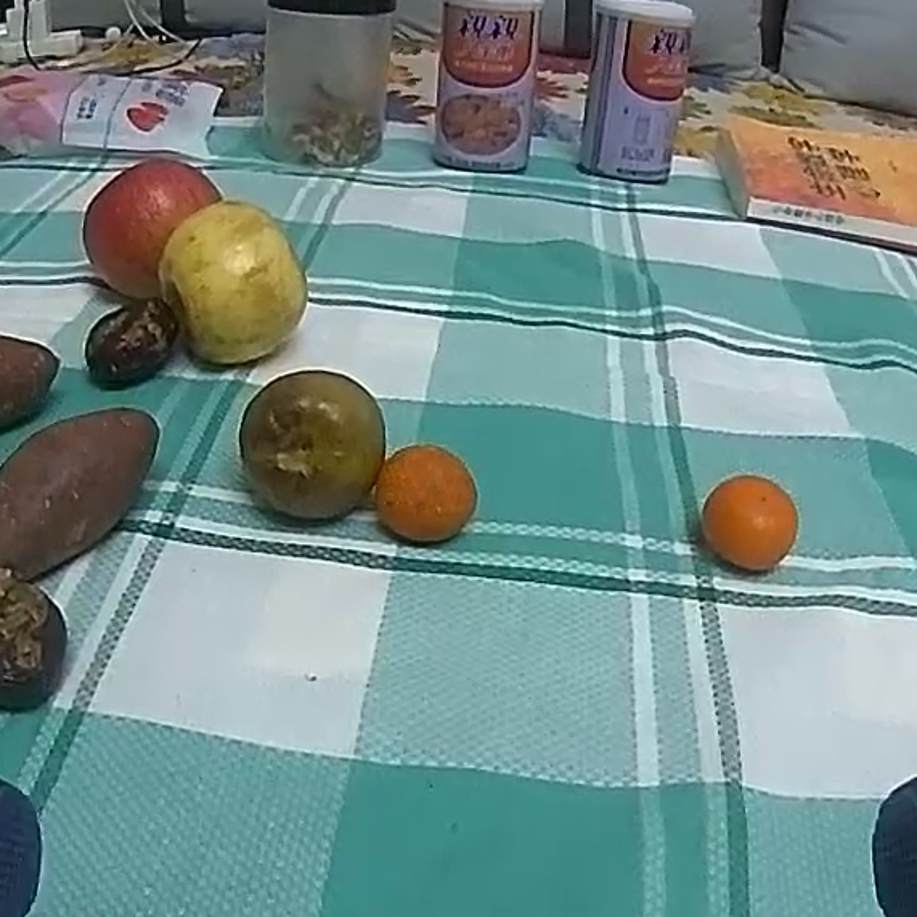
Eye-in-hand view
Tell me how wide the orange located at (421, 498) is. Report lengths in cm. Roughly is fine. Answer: 3 cm
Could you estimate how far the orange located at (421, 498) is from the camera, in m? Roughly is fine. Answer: 0.31 m
